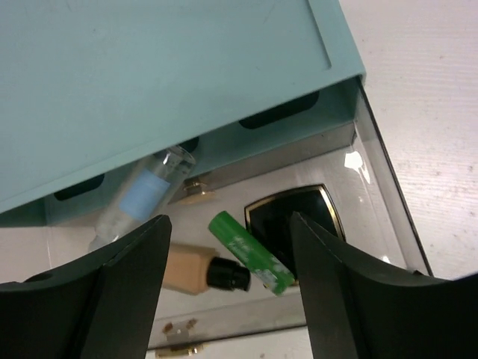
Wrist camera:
Keeping the gripper still, would the green tube at (250,253) need to go left to be in line with it?
yes
Would a rightward motion of the gripper carry it away from the black square compact at (278,218)?
no
fingertips short of the black square compact at (278,218) after moving the gripper 0.02 meters forward?
yes
